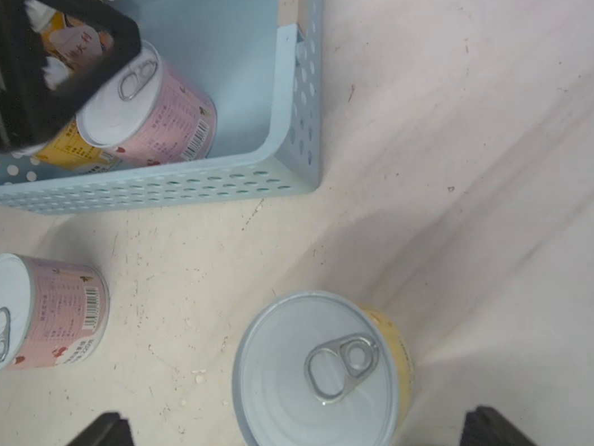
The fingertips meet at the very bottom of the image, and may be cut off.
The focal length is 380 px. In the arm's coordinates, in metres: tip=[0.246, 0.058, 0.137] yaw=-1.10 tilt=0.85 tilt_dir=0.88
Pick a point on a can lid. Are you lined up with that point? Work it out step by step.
Can lid: pixel (316, 392)
Spot straight below the gripper: (364, 397)
Gap right in the image ≈ -0.020 m
Gap up in the image ≈ 0.001 m
Image right, in the arm's axes = (cos(yaw), sin(yaw)) = (cos(-1.10), sin(-1.10)) = (0.454, -0.891)
Image up, in the arm's axes = (-sin(yaw), cos(yaw)) = (0.891, 0.454)
Move = gap right × image right + gap up × image up = -0.020 × (0.454, -0.891) + 0.001 × (0.891, 0.454) = (-0.008, 0.018) m
New position = tip + move = (0.246, 0.058) + (-0.008, 0.018) = (0.238, 0.076) m
Distance to move = √((-0.008)² + 0.018²) = 0.01970 m
Lined up (within 0.02 m)? 0.01970 < 0.02, so yes
